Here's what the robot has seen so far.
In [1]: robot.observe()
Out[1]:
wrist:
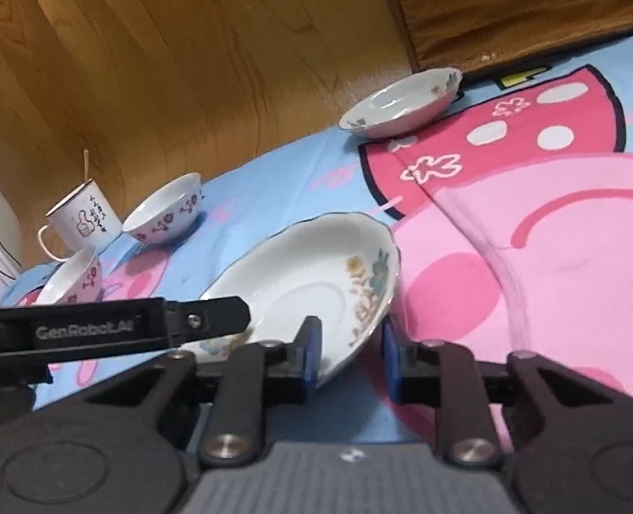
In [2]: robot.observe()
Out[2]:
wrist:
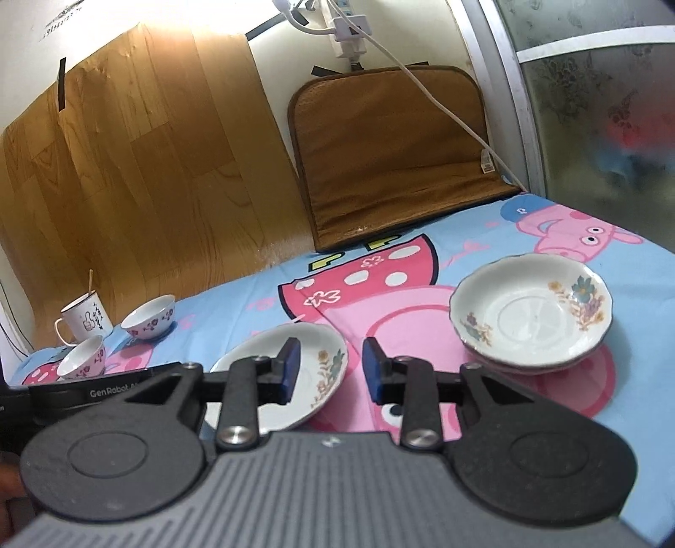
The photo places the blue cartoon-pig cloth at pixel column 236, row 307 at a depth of 16 in.
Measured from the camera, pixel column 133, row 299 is 22 in away.
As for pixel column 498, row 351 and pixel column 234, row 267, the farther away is pixel column 234, row 267.
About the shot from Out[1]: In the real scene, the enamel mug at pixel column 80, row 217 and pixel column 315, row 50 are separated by 14 in, point to point.
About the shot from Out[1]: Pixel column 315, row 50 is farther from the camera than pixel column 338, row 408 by 12 in.
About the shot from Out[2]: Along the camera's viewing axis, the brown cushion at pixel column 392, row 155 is 20 in out.
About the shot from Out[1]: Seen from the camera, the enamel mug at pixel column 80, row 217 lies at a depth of 19 in.
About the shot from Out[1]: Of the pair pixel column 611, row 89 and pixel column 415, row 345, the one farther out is pixel column 611, row 89.
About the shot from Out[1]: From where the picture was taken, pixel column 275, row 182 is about 15 in away.
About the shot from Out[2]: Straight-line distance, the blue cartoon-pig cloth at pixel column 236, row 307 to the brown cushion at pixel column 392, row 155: 14 in.
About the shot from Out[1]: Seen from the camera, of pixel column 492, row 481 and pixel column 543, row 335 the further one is pixel column 543, row 335.
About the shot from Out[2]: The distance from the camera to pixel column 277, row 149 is 20 in.
